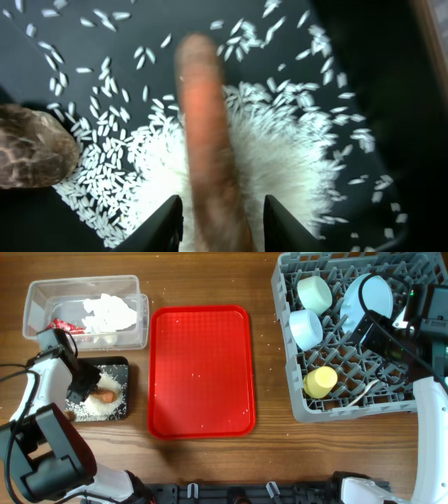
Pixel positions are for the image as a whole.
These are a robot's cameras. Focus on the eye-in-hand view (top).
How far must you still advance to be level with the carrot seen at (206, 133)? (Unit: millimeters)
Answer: 20 mm.
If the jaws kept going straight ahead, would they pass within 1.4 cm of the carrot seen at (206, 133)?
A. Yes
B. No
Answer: B.
